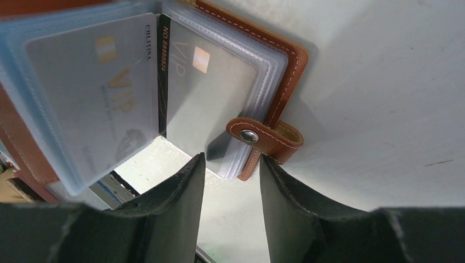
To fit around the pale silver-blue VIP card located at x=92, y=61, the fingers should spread six centimetres.
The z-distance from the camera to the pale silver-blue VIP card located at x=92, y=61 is ten centimetres.
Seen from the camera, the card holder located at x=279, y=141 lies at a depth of eleven centimetres.
